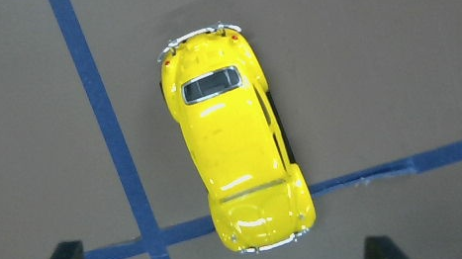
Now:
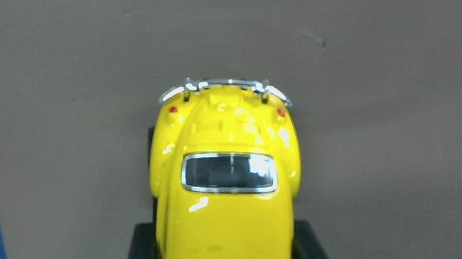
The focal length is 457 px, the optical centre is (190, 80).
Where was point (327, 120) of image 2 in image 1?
[359, 44]
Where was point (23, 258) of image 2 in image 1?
[154, 184]
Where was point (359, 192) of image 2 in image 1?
[393, 94]
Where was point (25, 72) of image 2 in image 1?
[134, 50]
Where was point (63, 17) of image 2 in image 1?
[154, 6]
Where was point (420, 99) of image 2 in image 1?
[427, 15]
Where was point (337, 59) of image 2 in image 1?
out of view
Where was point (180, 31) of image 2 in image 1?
[238, 0]
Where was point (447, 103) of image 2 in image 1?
[448, 15]
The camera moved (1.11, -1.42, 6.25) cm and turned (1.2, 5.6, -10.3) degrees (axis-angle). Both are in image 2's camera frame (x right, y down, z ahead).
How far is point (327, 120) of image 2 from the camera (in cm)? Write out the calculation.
Same point in image 1: (359, 44)
Lens distortion: small
With the camera's turn undone = (359, 44) rotated by (-1.2, -5.6, 10.3) degrees = (313, 80)
Parallax in y = 80 − 120 = -40 px
Pixels from centre = 80 − 80 = 0 px
Depth = (focal length × move down − pixels from centre × move ahead) / parallax = (457 × (-1.42) − 0 × 6.25) / (-40) = (-648.94 − 0) / (-40) = -648.94 / (-40) = 16.2 cm
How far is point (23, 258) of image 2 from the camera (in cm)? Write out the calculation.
Same point in image 1: (154, 184)
Lens distortion: small
With the camera's turn undone = (154, 184) rotated by (-1.2, -5.6, 10.3) degrees = (89, 183)
Parallax in y = 183 − 258 = -75 px
Pixels from centre = 183 − 80 = 103 px
Depth = (focal length × move down − pixels from centre × move ahead) / parallax = (457 × (-1.42) − 103 × 6.25) / (-75) = (-648.94 − 643.75) / (-75) = -1292.69 / (-75) = 17.2 cm
